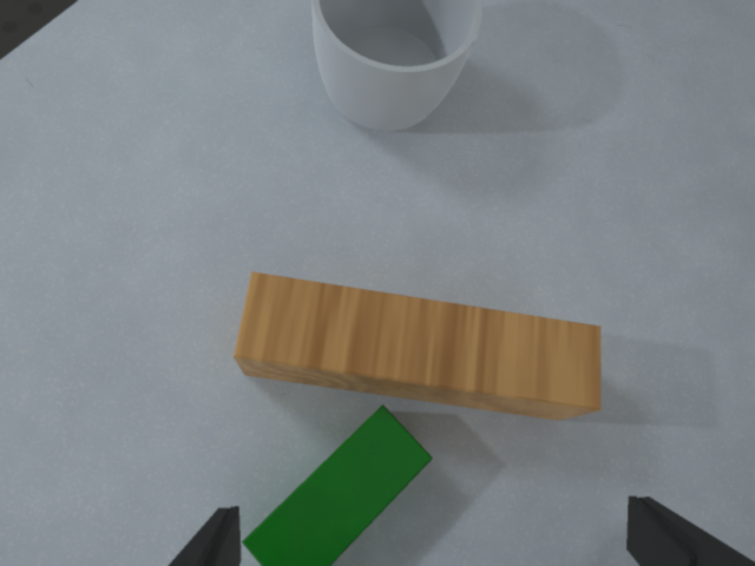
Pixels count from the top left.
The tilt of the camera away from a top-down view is 20 degrees.
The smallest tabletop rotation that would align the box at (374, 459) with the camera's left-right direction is 44 degrees.
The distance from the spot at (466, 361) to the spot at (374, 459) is 5 cm.
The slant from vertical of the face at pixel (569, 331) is 90 degrees.
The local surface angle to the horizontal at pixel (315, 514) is 0 degrees.
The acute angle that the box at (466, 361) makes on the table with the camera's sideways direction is 7 degrees.
